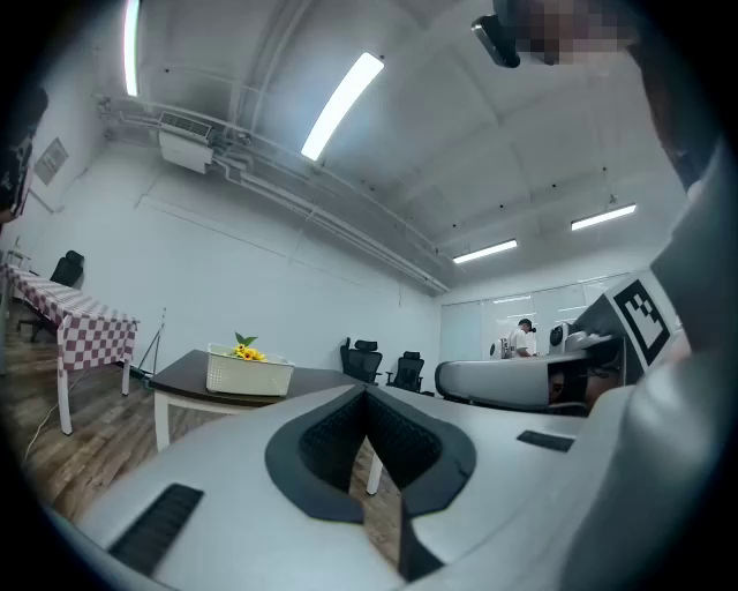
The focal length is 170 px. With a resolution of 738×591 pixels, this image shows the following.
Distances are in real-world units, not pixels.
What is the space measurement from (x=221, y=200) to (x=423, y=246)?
4082 millimetres

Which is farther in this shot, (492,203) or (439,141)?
(492,203)

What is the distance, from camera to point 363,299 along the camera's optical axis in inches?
125.69

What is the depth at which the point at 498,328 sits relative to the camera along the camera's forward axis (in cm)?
314.4

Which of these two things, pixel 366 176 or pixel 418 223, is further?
pixel 418 223

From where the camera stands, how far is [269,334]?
213.9cm

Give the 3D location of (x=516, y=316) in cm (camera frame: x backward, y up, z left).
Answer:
(-294.8, -45.0, -304.7)

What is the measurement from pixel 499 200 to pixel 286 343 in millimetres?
4366

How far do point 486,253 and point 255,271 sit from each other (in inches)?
147.21

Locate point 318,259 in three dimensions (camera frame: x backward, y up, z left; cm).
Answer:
(-278.9, 59.7, 82.0)

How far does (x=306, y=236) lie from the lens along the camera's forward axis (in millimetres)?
2711

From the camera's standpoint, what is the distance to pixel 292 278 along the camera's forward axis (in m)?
2.467

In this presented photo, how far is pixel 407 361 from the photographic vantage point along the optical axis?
10.229 ft

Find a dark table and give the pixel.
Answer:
[190, 376]

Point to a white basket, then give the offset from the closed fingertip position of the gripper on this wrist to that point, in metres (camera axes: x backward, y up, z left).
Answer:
(248,374), offset (-0.421, -0.238, 0.446)

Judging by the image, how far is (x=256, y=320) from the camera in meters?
2.072

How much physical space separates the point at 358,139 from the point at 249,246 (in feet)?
7.281

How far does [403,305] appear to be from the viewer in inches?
150.36

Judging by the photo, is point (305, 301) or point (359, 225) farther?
point (359, 225)
